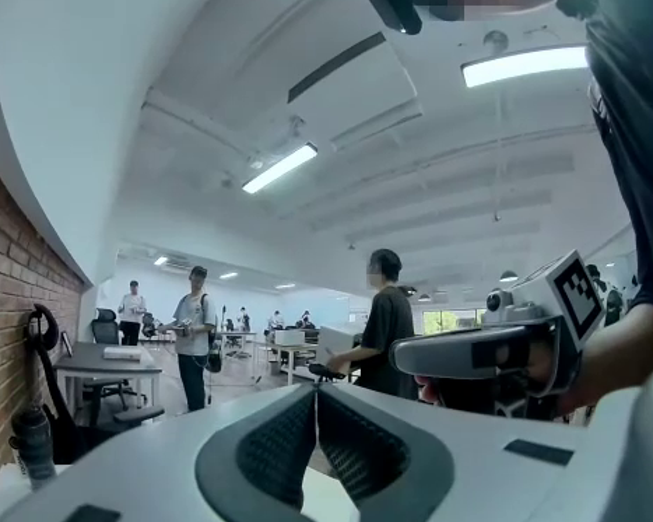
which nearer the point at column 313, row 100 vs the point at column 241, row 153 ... The point at column 313, row 100
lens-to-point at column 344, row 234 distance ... 4.95 meters
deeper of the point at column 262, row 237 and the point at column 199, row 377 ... The point at column 262, row 237
